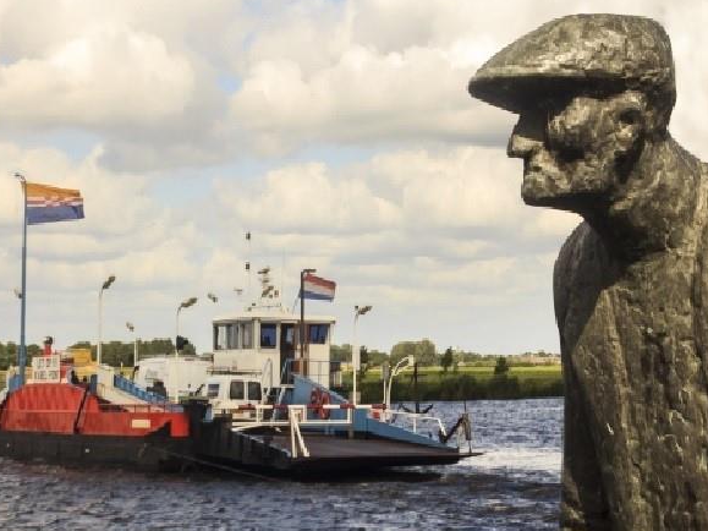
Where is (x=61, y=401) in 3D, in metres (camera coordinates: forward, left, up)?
(45.07, 9.78, -4.56)

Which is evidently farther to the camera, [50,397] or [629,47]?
[50,397]

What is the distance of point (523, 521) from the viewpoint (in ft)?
100

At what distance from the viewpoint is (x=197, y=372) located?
173ft

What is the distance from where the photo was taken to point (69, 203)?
166 feet

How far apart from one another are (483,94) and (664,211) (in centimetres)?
51

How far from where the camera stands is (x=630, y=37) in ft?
10.2

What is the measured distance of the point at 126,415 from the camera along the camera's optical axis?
4168cm

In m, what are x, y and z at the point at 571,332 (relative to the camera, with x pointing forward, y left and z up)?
(3.54, -0.56, -0.17)

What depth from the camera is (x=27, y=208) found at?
4987 centimetres

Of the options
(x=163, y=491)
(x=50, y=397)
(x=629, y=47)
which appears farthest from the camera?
(x=50, y=397)

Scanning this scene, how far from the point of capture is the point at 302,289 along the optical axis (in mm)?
45844

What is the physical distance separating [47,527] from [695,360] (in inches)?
1168

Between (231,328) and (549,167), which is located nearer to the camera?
(549,167)

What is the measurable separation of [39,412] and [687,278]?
45.5 metres

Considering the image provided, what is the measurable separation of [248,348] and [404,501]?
13586 millimetres

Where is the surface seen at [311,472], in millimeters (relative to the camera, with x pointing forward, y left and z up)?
(37217, 1175, -5686)

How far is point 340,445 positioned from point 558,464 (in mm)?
10416

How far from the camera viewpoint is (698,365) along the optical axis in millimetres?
3234

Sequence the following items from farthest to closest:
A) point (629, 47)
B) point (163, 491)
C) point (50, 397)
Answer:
1. point (50, 397)
2. point (163, 491)
3. point (629, 47)

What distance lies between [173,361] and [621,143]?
49.6 metres

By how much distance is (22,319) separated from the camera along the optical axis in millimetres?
53251
